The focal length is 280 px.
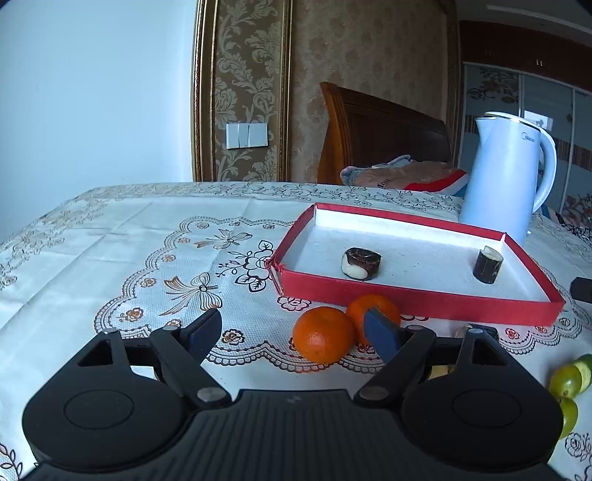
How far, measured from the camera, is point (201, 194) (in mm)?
552

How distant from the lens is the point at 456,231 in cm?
36.5

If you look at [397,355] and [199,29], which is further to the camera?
[199,29]

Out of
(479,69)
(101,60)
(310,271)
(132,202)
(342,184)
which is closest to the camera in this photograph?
(310,271)

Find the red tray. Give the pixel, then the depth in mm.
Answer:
(407, 300), 222 mm

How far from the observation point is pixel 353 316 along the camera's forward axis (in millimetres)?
202

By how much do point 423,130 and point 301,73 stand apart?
49.56 inches

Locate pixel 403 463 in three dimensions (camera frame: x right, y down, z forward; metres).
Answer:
(0.021, 0.041, 0.037)

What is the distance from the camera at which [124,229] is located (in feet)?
1.253

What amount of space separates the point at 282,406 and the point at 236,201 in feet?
1.551

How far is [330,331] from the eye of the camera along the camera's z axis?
17.7 cm

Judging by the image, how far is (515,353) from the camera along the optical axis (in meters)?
0.177

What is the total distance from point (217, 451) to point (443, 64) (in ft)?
10.202

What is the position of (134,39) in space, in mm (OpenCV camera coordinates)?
(-504, -657, 586)

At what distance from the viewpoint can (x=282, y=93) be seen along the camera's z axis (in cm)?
97.4

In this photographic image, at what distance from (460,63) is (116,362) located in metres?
3.954

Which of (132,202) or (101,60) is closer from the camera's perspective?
(132,202)

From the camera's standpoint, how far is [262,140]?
0.994 meters
